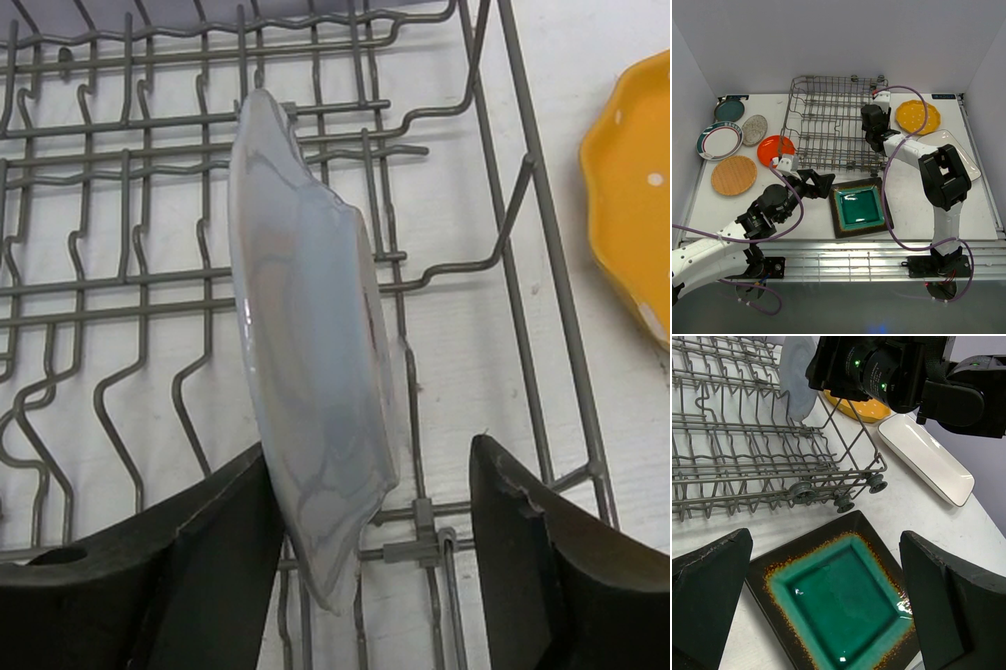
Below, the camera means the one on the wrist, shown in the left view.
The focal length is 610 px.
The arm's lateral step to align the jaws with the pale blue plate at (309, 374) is 0.013 m to the left.
